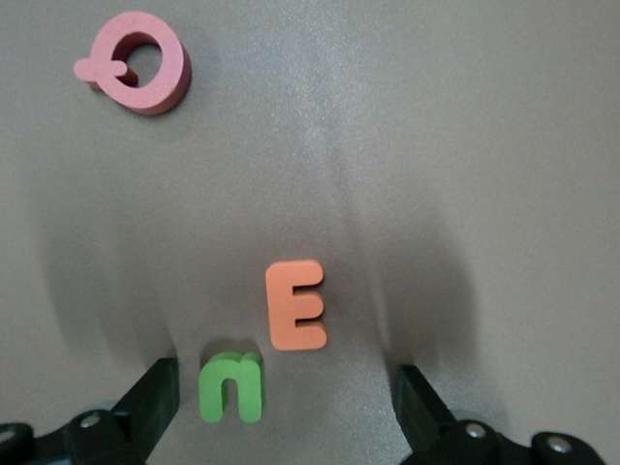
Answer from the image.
What's the depth of point column 355, row 128 in this frame? Round it. Say it as you would aloud.

fourteen centimetres

How far does the camera sit from point column 496, row 368? Round it. Say it as you would aloud.

fourteen centimetres

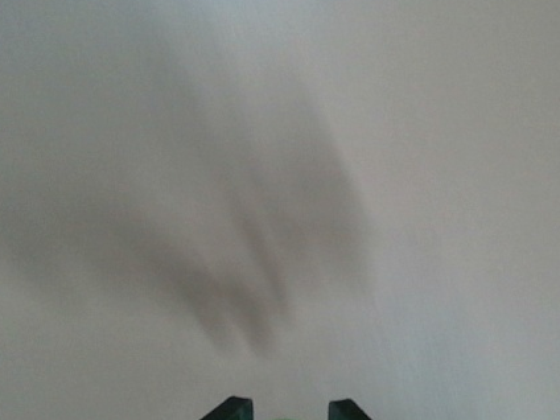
What's the depth of point column 105, row 164 in this frame? Round it. Say it as you would aloud.

nineteen centimetres

How far does the camera sit from point column 390, row 231? Round it. Say it as you would aloud.

nineteen centimetres

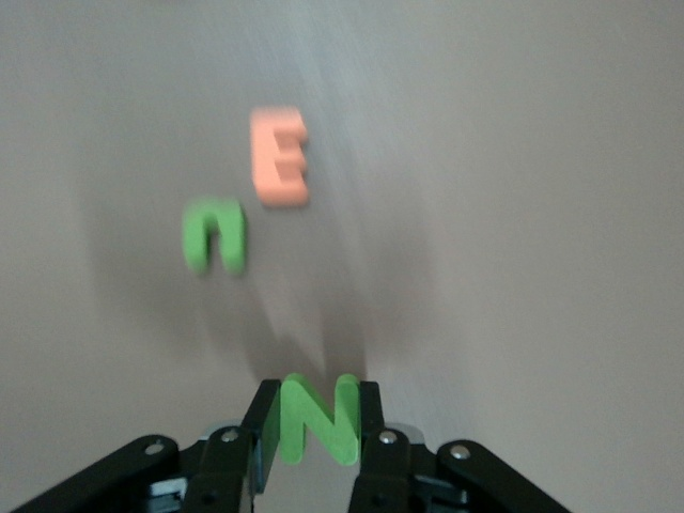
What's the depth of point column 122, row 41 in this frame? Round it. Say it as you would aloud.

sixteen centimetres

How far does the camera sit from point column 64, row 426? Round it. Say it as you would aloud.

seventeen centimetres

